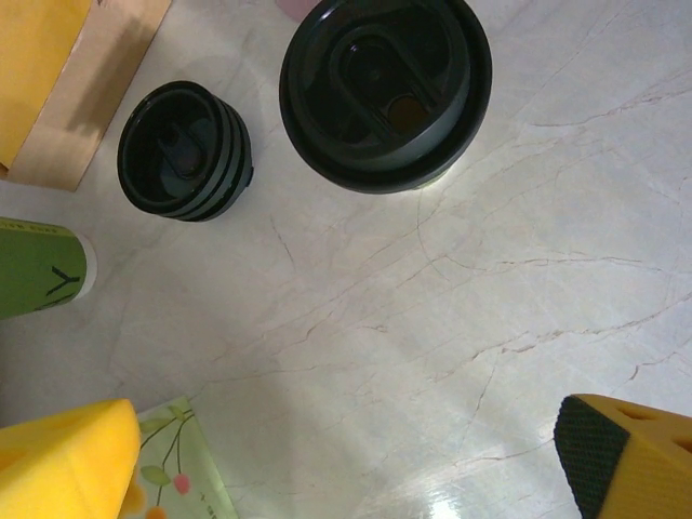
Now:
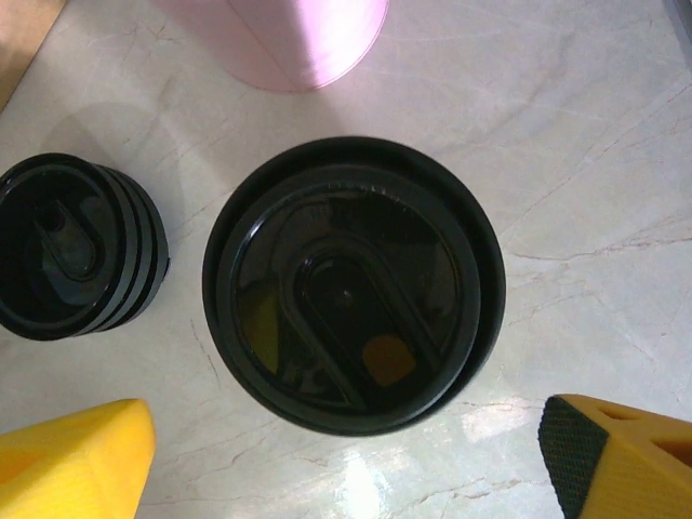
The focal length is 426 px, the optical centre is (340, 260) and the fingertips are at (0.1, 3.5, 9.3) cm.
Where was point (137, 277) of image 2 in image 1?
[228, 171]
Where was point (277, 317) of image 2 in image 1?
[329, 91]
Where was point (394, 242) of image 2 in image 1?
[403, 25]
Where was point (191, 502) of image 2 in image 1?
[274, 374]
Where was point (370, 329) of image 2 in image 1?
[392, 94]
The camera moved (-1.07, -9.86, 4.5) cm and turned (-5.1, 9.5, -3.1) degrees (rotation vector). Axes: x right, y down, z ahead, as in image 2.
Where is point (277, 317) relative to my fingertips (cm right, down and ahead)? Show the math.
In image 1: (329, 91)
Lens distortion: small
Corrected for the turn = (329, 91) rotated by (5.1, -9.5, 3.1) degrees = (266, 40)
Parallax in y = 40 - 317 = -277 px
Pixels from centre = 40 - 260 = -220 px
Depth = (focal length · move down - pixels from centre · move ahead) / parallax = (426 · (-9.86) - (-220) · 4.5) / (-277) = (-4200.36 - (-990)) / (-277) = -3210.36 / (-277) = 11.6 cm
Right of the camera = (x - centre x) · depth / focal length = (277 - 340) · 11.6 / 426 = -1.7 cm
Down from the camera = (y - centre y) · depth / focal length = (317 - 260) · 11.6 / 426 = 1.6 cm
From the fingertips = (right, down, depth) - fingertips = (-1.7, 1.6, 11.6) - (0.1, 3.5, 9.3) = (-1.8, -1.9, 2.3) cm
Would closing now pinch that exact spot? no
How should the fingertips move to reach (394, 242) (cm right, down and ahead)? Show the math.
In image 1: (403, 25)
Lens distortion: small
Corrected for the turn = (403, 25) rotated by (5.1, -9.5, 3.1) degrees = (348, -21)
Parallax in y = -21 - 242 = -263 px
Pixels from centre = -21 - 260 = -281 px
Depth = (focal length · move down - pixels from centre · move ahead) / parallax = (426 · (-9.86) - (-281) · 4.5) / (-263) = (-4200.36 - (-1264.5)) / (-263) = -2935.86 / (-263) = 11.2 cm
Right of the camera = (x - centre x) · depth / focal length = (394 - 340) · 11.2 / 426 = 1.4 cm
Down from the camera = (y - centre y) · depth / focal length = (242 - 260) · 11.2 / 426 = -0.5 cm
From the fingertips = (right, down, depth) - fingertips = (1.4, -0.5, 11.2) - (0.1, 3.5, 9.3) = (1.3, -4.0, 1.9) cm
Would closing now pinch that exact spot? no
